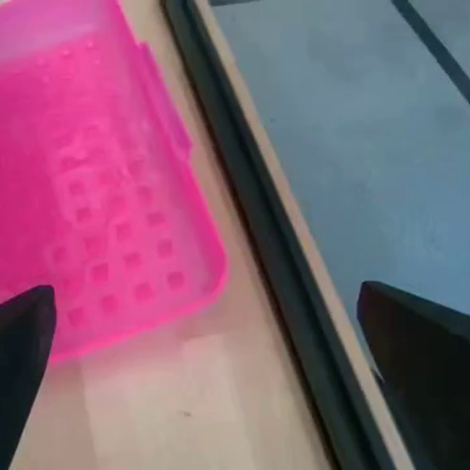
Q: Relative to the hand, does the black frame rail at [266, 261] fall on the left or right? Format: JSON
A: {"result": "right"}
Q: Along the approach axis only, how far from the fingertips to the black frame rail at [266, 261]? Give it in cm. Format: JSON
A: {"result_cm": 10}
